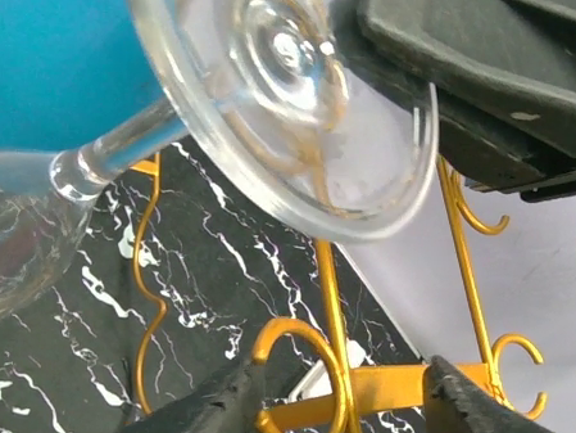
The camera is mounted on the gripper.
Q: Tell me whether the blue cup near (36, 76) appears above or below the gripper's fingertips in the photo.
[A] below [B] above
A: B
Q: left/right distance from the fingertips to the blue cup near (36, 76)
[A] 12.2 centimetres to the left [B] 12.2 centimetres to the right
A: A
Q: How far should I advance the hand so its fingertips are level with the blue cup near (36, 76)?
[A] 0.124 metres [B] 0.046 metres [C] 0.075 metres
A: A
